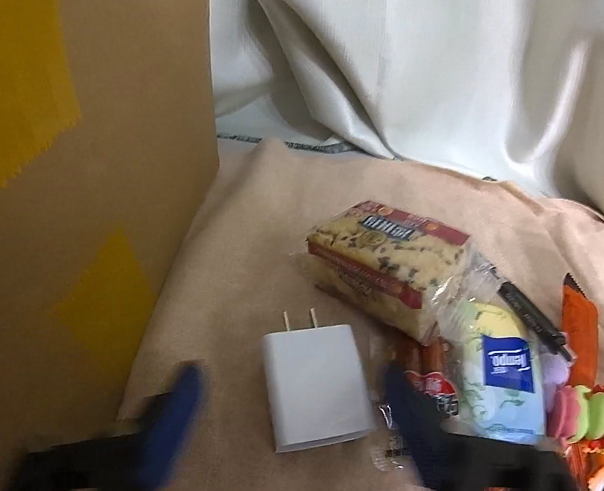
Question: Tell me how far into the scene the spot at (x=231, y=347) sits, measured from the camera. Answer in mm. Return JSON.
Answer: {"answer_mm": 135}

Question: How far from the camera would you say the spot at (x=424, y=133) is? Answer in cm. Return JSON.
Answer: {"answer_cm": 26.5}

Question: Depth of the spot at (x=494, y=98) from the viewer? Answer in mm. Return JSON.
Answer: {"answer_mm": 239}

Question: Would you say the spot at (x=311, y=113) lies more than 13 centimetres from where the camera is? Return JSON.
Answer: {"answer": true}

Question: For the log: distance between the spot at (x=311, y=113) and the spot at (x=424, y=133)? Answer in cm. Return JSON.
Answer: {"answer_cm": 10.6}

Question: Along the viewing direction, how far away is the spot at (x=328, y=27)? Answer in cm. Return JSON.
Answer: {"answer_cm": 18.6}

